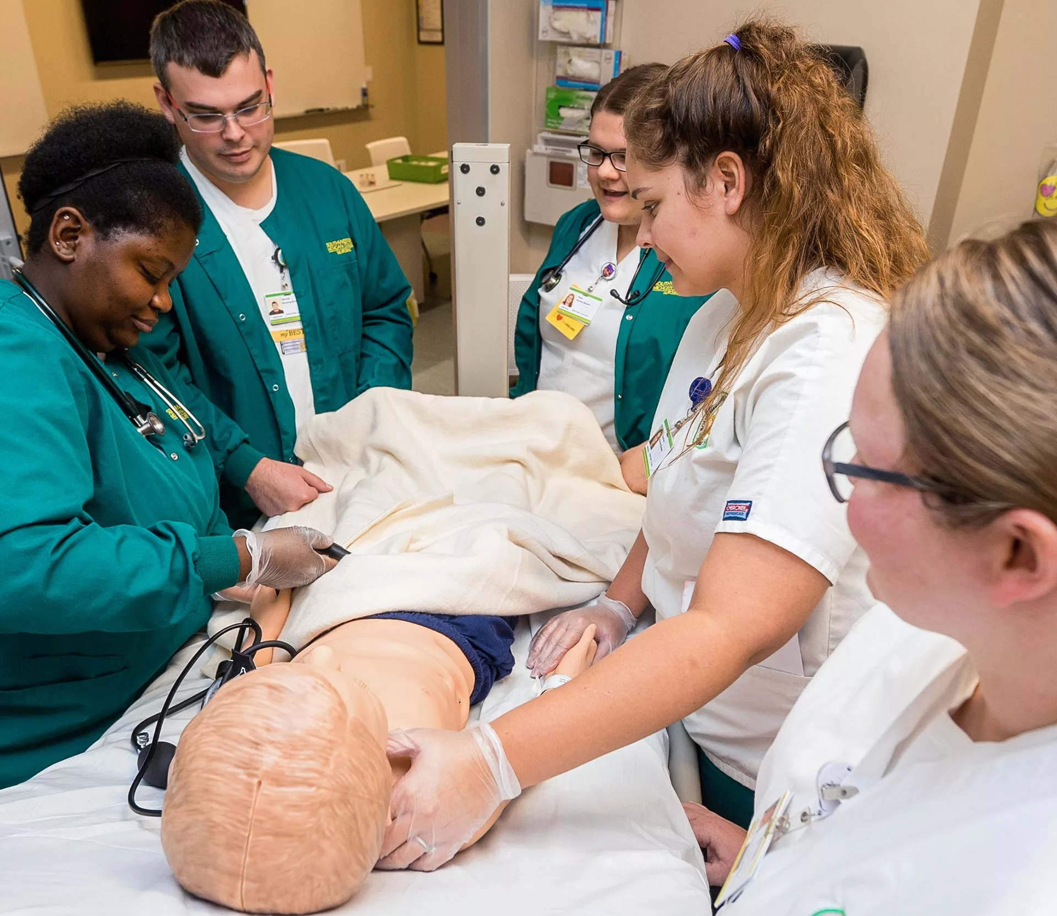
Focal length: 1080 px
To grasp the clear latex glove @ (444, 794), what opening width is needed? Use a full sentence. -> Edge to edge, the clear latex glove @ (444, 794) spans 11.7 cm.
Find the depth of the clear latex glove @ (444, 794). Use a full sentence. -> The clear latex glove @ (444, 794) appears at a camera distance of 101.6 cm.
